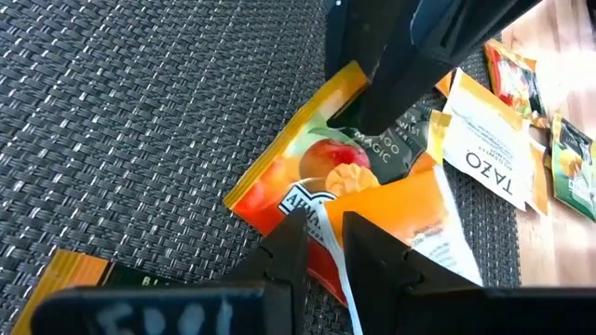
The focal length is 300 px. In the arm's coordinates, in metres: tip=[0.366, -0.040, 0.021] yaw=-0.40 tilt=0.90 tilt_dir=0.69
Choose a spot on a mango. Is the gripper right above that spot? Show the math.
Mango: pixel (317, 172)
Going straight down, the gripper lands at: (328, 222)
Offset right in the picture ≈ -0.006 m
Offset up in the picture ≈ 0.018 m
Picture right, in the arm's axes = (cos(yaw), sin(yaw)) = (cos(-0.40), sin(-0.40)) = (0.921, -0.389)
Picture up, in the arm's axes = (-sin(yaw), cos(yaw)) = (0.389, 0.921)
Move = offset right · picture right + offset up · picture up = -0.006 · (0.921, -0.389) + 0.018 · (0.389, 0.921) = (0.001, 0.019) m
Target = tip + move = (0.366, -0.040) + (0.001, 0.019) = (0.367, -0.021) m
Length of the move = √(0.001² + 0.019²) = 0.019 m
Lined up (within 0.02 m)? 0.019 < 0.02, so yes
